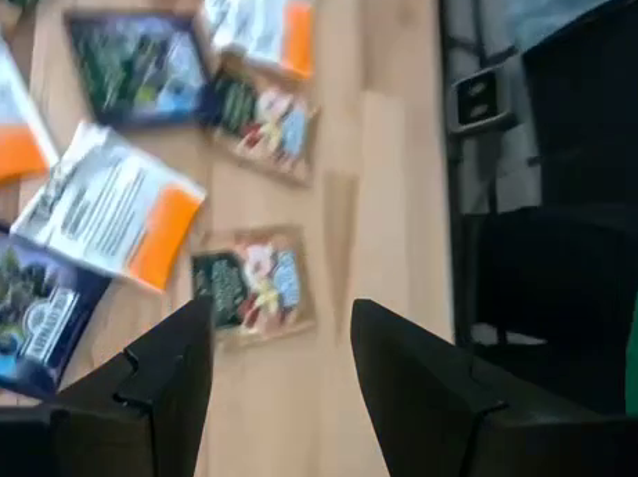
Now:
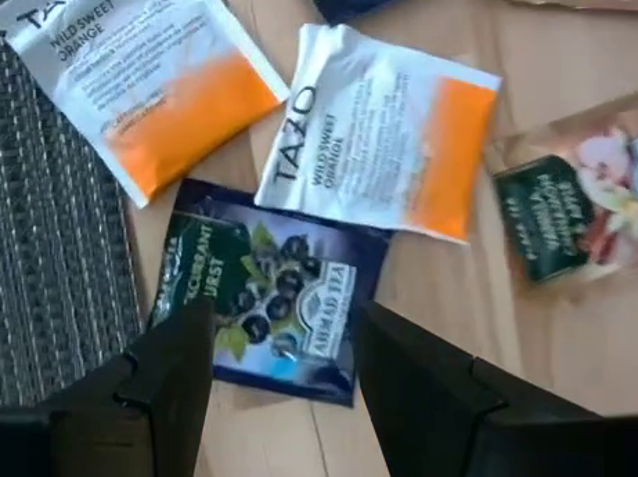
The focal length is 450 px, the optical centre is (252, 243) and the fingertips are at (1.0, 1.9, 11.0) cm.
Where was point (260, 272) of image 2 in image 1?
[0, 283]
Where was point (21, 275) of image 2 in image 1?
out of view
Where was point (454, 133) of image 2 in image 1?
[169, 219]
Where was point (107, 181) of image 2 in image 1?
out of view
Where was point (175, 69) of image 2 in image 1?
out of view
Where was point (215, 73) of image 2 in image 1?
[3, 132]
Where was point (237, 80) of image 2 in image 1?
[20, 142]
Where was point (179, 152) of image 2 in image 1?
out of view
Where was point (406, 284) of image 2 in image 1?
[115, 314]
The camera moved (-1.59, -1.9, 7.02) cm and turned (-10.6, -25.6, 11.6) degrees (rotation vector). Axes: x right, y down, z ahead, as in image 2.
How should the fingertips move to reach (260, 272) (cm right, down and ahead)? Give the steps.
Match in image 1: (0, 283)
Lens distortion: small
With the camera's turn undone = (0, 283) rotated by (10.6, 25.6, -11.6) degrees = (226, 224)
Parallax in y = 224 - 272 = -48 px
Pixels from centre = 224 - 243 = -19 px
Depth = (focal length × move down - pixels from centre × move ahead) / parallax = (450 × (-1.9) - (-19) × 7.02) / (-48) = (-855 - (-133.38)) / (-48) = -721.62 / (-48) = 15.0 cm
Right of the camera = (x - centre x) × depth / focal length = (260 - 252) × 15.0 / 450 = 0.3 cm
Down from the camera = (y - centre y) × depth / focal length = (272 - 243) × 15.0 / 450 = 1.0 cm
Offset = (right, down, depth) - fingertips = (0.3, 1.0, 15.0) - (1.0, 1.9, 11.0) = (-0.7, -0.9, 4.0) cm
Would the fingertips close on that exact spot? no
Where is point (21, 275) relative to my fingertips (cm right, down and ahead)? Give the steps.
Match in image 1: out of view, so can't triangulate
Depth by eye ≈ 14.5 cm
Right of the camera = (x - centre x) × depth / focal length = (21 - 252) × 14.5 / 450 = -7.4 cm
Down from the camera = (y - centre y) × depth / focal length = (275 - 243) × 14.5 / 450 = 1.0 cm
Offset = (right, down, depth) - fingertips = (-7.4, 1.0, 14.5) - (1.0, 1.9, 11.0) = (-8.4, -0.9, 3.5) cm
Would the fingertips close on that exact spot? no
